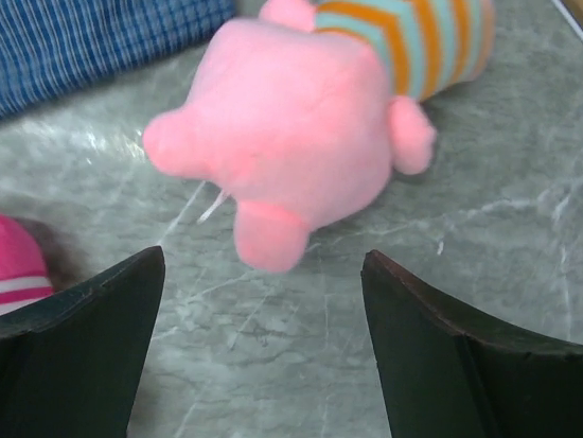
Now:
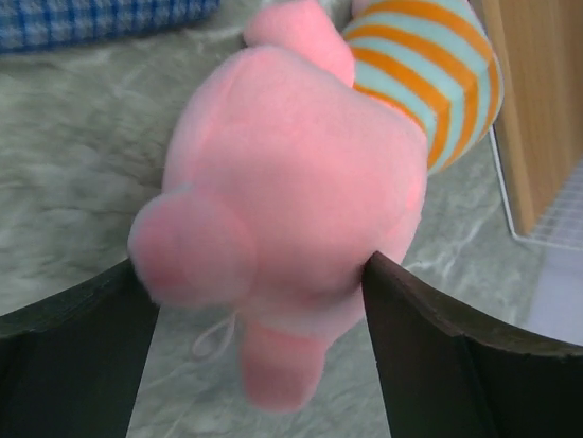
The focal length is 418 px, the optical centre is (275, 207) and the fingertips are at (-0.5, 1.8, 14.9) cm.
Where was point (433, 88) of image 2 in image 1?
[376, 10]
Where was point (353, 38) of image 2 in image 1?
[325, 0]
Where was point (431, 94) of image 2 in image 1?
[375, 15]
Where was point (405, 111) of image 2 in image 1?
[348, 34]
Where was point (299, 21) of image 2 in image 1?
[272, 3]
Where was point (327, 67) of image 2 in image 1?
[292, 25]
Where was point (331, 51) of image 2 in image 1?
[296, 13]
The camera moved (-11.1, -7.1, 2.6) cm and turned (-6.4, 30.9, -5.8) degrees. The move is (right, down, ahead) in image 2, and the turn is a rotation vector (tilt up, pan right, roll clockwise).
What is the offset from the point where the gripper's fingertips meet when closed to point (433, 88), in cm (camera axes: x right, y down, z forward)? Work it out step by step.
Match in image 1: (376, 10)
Lens distortion: small
Corrected for the turn = (376, 10) rotated by (6.4, -30.9, 5.8) degrees = (168, -52)
Disparity in x = 168 - 433 = -265 px
Pixels from centre = 168 - 275 = -107 px
Depth = (focal length · move right - pixels from centre · move ahead) / disparity = (418 · (-11.1) - (-107) · 2.6) / (-265) = (-4639.8 - (-278.2)) / (-265) = -4361.6 / (-265) = 16.5 cm
Right of the camera = (x - centre x) · depth / focal length = (433 - 275) · 16.5 / 418 = 6.2 cm
Down from the camera = (y - centre y) · depth / focal length = (88 - 207) · 16.5 / 418 = -4.7 cm
Offset = (right, down, depth) - fingertips = (6.2, -4.7, 16.5) - (-0.5, 1.8, 14.9) = (6.7, -6.5, 1.6) cm
Between the fingers? no
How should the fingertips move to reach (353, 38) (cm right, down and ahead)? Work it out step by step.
Match in image 1: (325, 0)
Lens distortion: small
Corrected for the turn = (325, 0) rotated by (6.4, -30.9, 5.8) degrees = (112, -87)
Disparity in x = 112 - 353 = -241 px
Pixels from centre = 112 - 275 = -163 px
Depth = (focal length · move right - pixels from centre · move ahead) / disparity = (418 · (-11.1) - (-163) · 2.6) / (-241) = (-4639.8 - (-423.8)) / (-241) = -4216 / (-241) = 17.5 cm
Right of the camera = (x - centre x) · depth / focal length = (353 - 275) · 17.5 / 418 = 3.3 cm
Down from the camera = (y - centre y) · depth / focal length = (38 - 207) · 17.5 / 418 = -7.1 cm
Offset = (right, down, depth) - fingertips = (3.3, -7.1, 17.5) - (-0.5, 1.8, 14.9) = (3.8, -8.9, 2.6) cm
Between the fingers? no
